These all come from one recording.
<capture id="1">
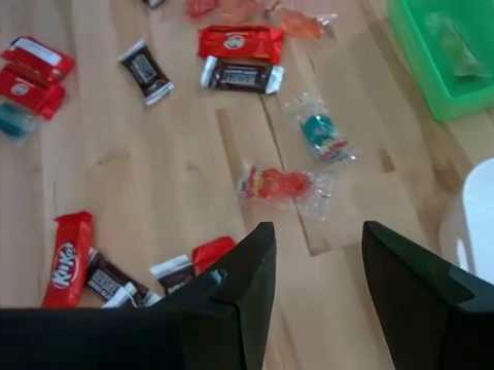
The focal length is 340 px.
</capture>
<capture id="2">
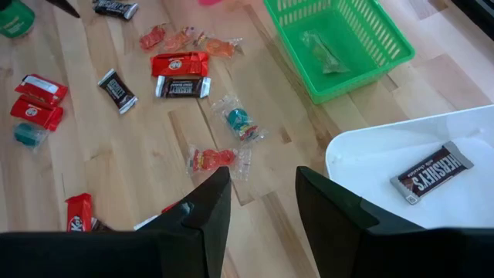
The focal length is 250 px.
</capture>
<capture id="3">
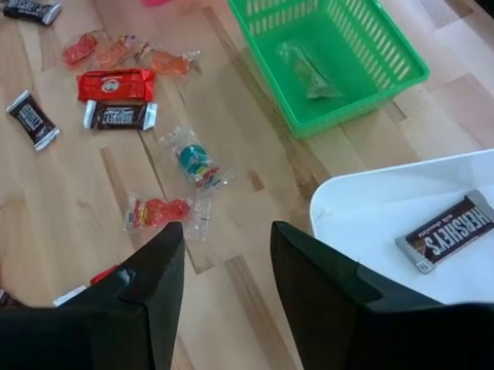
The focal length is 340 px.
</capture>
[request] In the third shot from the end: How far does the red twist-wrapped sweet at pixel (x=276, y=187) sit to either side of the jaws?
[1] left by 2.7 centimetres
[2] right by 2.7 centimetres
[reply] 1
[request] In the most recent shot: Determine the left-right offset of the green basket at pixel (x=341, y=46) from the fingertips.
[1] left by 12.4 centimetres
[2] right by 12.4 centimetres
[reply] 2
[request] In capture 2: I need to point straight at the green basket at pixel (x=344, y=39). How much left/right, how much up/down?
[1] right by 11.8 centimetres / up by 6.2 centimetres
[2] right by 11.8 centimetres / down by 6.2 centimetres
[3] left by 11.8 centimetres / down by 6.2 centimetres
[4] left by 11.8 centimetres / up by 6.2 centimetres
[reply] 1
